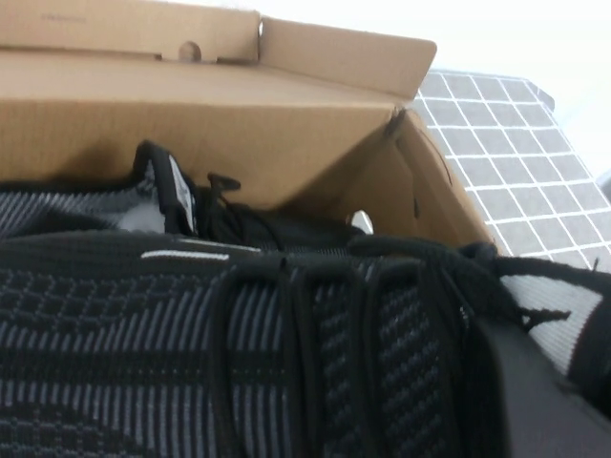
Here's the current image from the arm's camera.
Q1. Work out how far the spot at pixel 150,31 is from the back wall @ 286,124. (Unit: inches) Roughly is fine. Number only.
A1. 7

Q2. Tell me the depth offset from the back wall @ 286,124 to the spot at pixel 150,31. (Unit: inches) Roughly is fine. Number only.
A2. 4

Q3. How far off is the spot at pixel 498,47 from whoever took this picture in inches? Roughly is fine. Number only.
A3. 28

